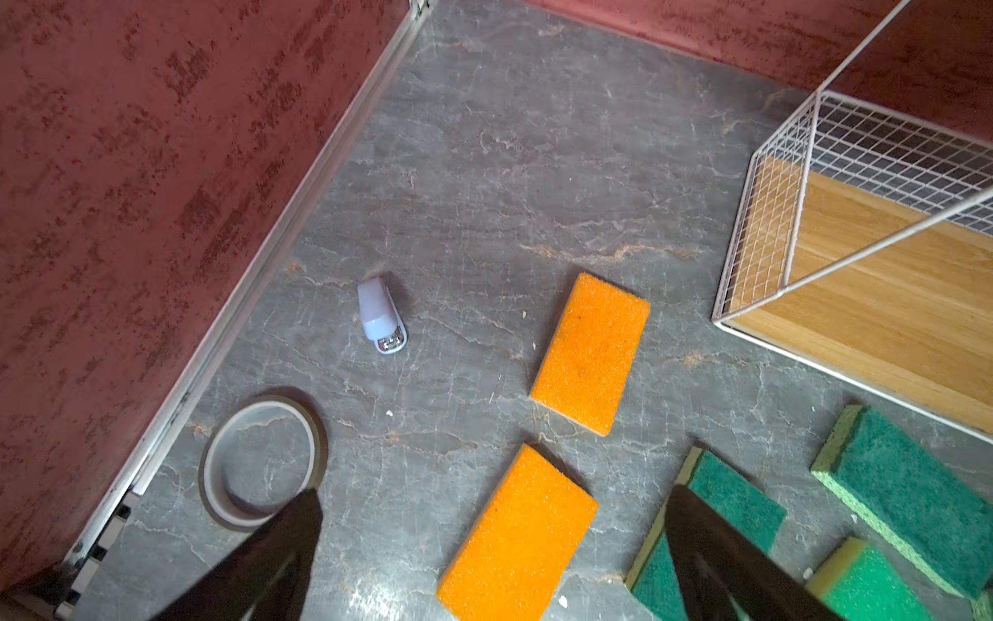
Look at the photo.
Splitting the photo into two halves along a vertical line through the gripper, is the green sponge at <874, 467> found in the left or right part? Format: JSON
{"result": "right"}

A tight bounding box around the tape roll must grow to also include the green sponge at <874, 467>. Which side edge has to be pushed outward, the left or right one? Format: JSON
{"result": "right"}

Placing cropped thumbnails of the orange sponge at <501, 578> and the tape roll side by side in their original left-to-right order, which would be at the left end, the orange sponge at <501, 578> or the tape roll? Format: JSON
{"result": "the tape roll"}

